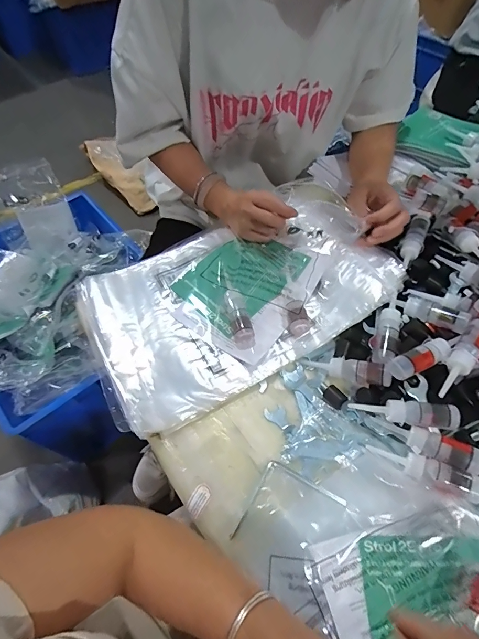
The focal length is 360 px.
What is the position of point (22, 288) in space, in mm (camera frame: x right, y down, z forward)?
(-518, -74, 850)

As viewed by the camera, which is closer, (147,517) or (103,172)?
(147,517)

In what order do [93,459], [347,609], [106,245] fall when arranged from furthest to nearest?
[93,459]
[106,245]
[347,609]

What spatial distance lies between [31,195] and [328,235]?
969 mm

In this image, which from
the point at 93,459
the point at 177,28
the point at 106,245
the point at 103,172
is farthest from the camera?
the point at 103,172

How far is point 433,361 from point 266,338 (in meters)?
0.194

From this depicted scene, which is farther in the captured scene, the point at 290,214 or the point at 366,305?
the point at 290,214

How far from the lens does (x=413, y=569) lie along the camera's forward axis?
331 mm

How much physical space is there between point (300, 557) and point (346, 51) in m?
0.675

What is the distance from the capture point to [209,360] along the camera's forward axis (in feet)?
1.487

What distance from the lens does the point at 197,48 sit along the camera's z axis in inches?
19.35

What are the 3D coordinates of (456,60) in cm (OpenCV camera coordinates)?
(76.0, -90.9, 125.1)

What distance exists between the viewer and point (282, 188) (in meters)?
0.582

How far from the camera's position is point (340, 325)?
46.1cm

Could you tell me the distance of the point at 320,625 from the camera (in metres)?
0.323

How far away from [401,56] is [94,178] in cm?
155.7

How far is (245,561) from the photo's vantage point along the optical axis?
13.87 inches

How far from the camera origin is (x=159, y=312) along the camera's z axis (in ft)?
1.627

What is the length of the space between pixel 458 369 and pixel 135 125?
1.809 feet

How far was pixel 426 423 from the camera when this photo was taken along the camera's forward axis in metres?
0.381

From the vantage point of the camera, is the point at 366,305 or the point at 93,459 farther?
the point at 93,459

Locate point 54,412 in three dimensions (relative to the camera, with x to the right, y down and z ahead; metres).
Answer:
(-0.397, 0.198, 0.763)

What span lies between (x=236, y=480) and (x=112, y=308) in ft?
0.907
